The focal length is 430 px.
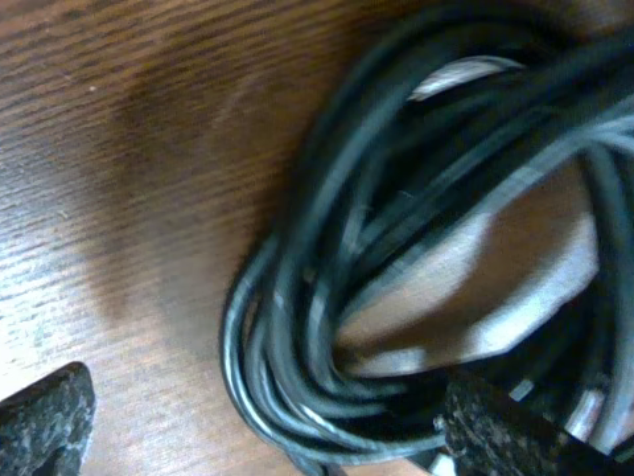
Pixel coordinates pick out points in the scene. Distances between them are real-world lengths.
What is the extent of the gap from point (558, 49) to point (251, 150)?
0.064m

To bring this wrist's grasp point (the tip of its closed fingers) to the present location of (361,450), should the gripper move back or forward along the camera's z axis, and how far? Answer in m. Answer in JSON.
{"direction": "forward", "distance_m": 0.025}

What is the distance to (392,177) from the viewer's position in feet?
0.273

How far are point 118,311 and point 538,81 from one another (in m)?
0.099

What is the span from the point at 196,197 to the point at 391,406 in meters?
0.080

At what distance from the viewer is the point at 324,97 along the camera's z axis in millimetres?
85

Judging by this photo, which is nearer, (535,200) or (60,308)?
(60,308)

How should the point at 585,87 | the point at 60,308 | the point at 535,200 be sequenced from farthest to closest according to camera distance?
the point at 535,200, the point at 60,308, the point at 585,87

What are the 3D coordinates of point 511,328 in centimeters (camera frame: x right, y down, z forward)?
(6.5, 3.0, 14.9)

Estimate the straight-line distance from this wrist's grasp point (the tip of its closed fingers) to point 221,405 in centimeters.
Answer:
4.6

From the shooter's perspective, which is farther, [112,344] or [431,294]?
[431,294]

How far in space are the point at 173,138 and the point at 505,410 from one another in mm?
80

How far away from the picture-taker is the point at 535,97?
0.074 m

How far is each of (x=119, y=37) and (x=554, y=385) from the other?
0.139m

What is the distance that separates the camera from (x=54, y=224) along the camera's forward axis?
8.3 centimetres

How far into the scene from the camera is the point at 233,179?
0.089 meters

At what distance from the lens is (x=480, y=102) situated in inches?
3.22

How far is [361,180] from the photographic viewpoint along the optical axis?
8.1 cm

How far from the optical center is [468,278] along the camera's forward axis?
128 mm

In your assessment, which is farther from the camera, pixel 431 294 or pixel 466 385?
pixel 431 294

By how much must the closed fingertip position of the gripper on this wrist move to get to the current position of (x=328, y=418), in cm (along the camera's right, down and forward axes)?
(1.3, 1.3, 1.8)

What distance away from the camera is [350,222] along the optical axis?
0.272 ft

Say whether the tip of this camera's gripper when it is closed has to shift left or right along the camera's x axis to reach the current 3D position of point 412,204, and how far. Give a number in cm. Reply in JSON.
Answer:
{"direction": "right", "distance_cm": 2.7}

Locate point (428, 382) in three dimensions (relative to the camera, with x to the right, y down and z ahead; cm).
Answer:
(3.2, 4.3, 12.9)

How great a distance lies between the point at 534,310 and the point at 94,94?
0.142m

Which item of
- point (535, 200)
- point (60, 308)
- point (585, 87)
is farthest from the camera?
point (535, 200)

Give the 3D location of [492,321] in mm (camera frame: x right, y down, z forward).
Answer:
(56, 27, 144)
